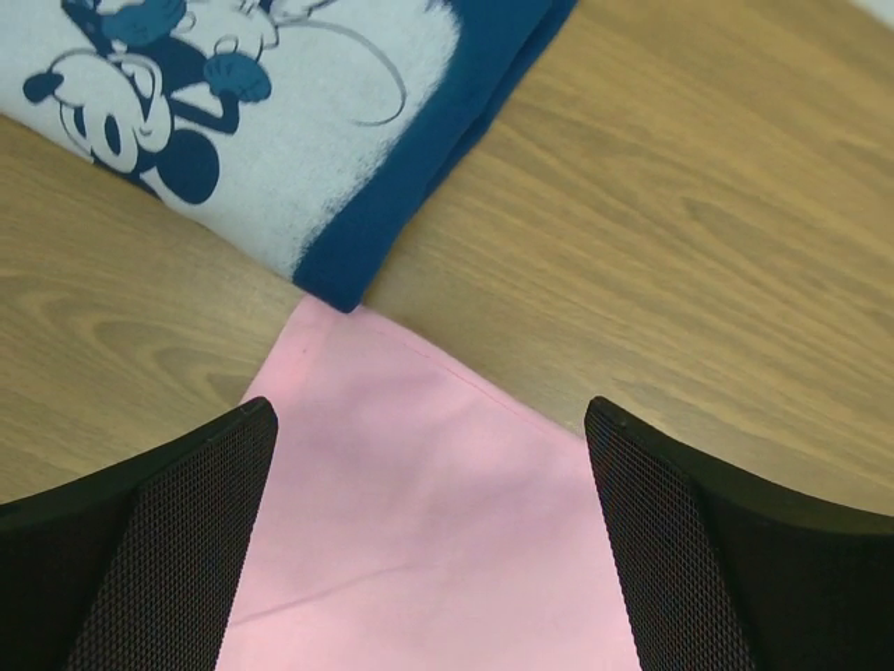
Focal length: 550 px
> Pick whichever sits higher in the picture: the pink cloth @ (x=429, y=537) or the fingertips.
the fingertips
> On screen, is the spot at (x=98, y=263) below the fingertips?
no
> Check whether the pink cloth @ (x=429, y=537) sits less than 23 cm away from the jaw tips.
yes
